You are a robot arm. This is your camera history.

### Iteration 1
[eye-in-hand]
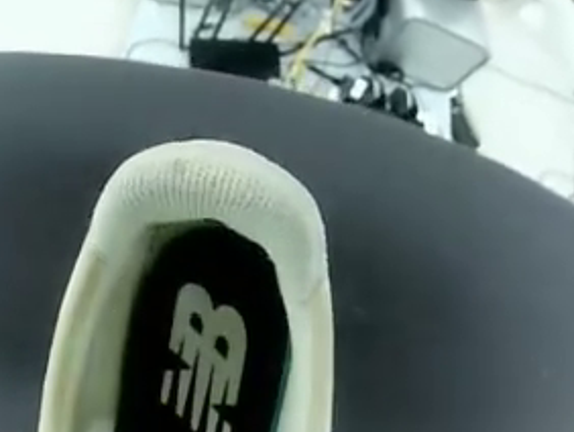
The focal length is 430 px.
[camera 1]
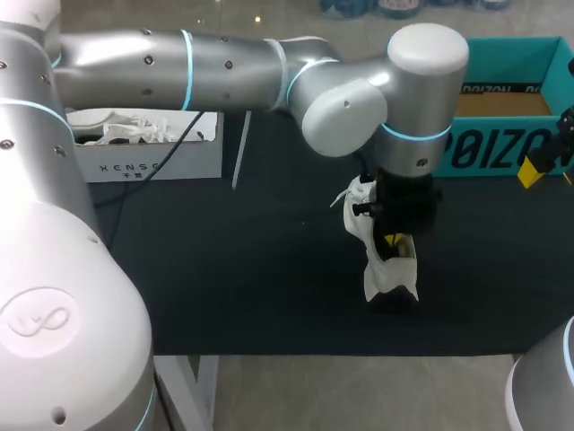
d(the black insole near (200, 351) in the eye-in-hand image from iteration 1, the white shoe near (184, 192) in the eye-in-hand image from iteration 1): 2.1 inches.

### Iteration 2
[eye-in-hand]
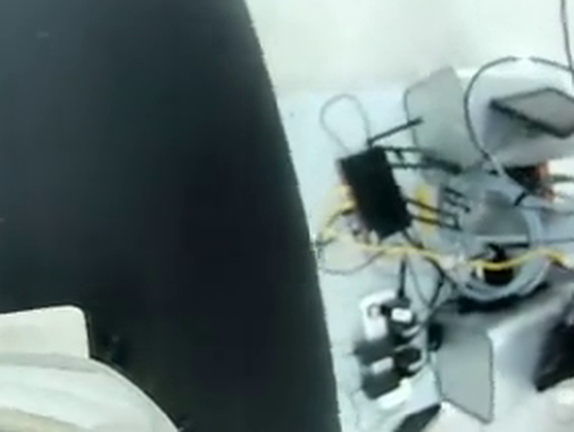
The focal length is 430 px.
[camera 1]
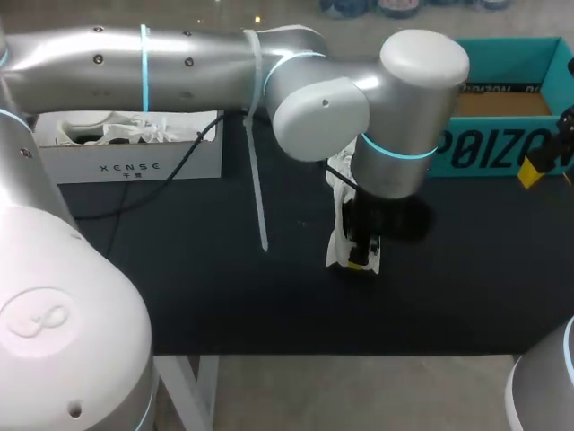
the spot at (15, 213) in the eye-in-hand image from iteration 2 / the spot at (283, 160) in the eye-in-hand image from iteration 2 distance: 5.6 inches.
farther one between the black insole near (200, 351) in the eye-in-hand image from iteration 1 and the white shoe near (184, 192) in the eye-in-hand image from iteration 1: The black insole.
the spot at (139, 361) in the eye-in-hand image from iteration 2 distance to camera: 7.8 inches.
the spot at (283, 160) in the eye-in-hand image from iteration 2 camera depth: 9.0 inches.
